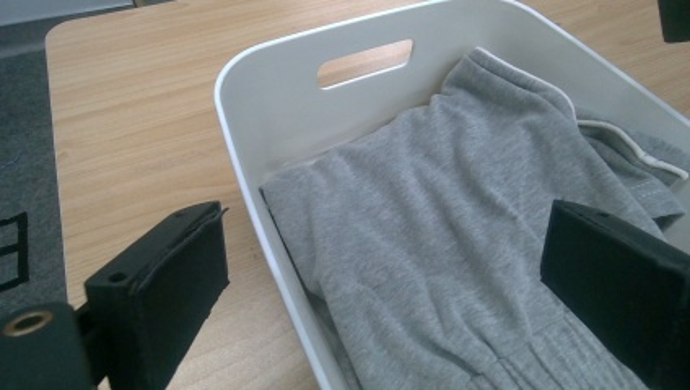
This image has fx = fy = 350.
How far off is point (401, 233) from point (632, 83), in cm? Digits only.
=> 14.5
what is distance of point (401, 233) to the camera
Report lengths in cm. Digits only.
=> 20.4
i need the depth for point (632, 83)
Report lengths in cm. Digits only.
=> 18.5
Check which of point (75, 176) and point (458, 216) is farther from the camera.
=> point (75, 176)
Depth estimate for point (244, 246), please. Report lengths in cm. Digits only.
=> 22.7
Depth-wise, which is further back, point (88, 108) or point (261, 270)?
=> point (88, 108)
